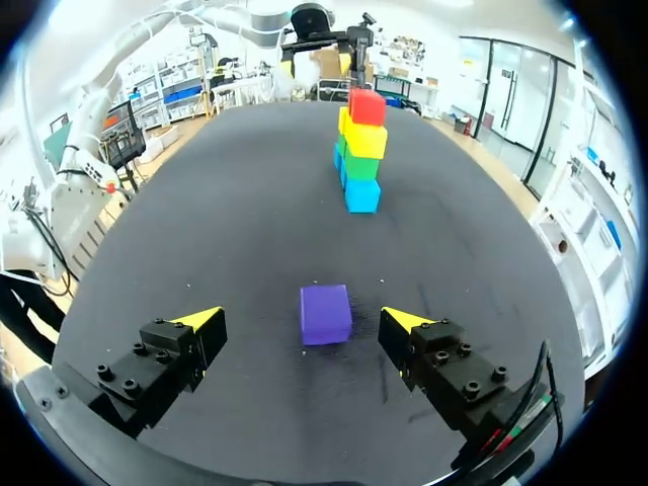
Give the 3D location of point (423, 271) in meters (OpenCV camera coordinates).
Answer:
(0.099, 0.031, 0.169)

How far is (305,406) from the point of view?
0.332ft

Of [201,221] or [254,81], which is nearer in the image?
[201,221]

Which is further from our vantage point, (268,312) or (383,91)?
(383,91)

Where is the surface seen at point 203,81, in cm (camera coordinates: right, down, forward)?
(-200.2, -287.8, 281.8)

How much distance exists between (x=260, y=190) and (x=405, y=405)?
26.0 cm

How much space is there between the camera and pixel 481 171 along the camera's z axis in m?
0.318

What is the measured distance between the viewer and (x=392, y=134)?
0.414m

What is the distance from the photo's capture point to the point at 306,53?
2754 mm

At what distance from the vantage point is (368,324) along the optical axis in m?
0.140

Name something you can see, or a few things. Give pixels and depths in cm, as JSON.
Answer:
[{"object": "purple cube", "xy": [326, 313], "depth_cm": 11.7}]

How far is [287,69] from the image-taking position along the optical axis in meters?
0.299

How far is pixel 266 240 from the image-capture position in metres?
0.198

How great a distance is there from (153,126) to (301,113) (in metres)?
4.787

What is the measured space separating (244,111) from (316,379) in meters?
0.690

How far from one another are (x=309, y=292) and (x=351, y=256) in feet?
0.228

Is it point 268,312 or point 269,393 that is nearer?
point 269,393

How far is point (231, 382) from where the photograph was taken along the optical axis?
0.361 feet
